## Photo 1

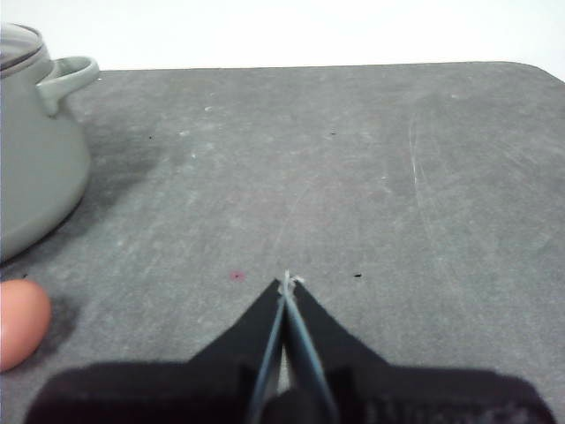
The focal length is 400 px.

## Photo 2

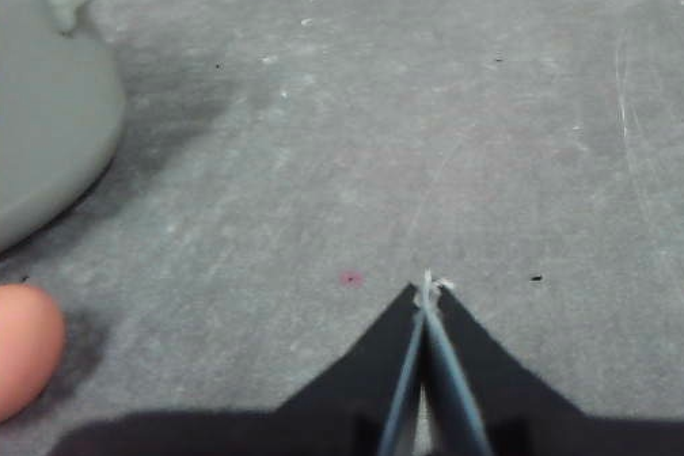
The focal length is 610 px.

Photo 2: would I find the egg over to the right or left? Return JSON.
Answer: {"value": "left"}
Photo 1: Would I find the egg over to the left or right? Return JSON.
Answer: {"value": "left"}
